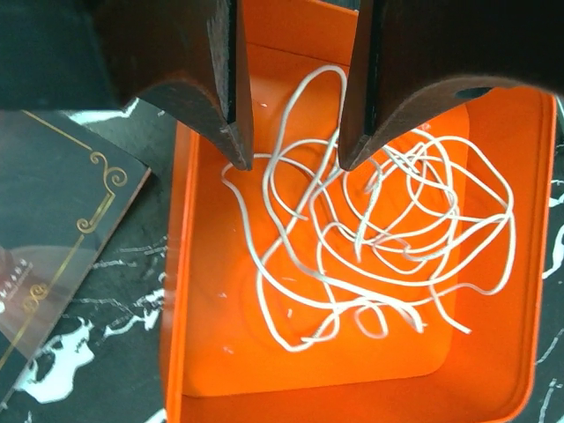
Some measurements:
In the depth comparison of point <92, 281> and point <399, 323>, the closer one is point <92, 281>.
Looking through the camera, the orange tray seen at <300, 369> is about 0.213m away.
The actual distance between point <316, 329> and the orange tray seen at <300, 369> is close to 0.024m.
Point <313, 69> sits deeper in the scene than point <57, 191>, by 0.050m.
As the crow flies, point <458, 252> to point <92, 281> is 0.212m.
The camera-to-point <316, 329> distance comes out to 0.216m.
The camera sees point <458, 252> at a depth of 0.245m.
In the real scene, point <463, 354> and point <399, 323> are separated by 0.047m, point to point.
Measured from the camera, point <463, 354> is 0.240m away.
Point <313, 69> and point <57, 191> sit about 0.140m from each other.
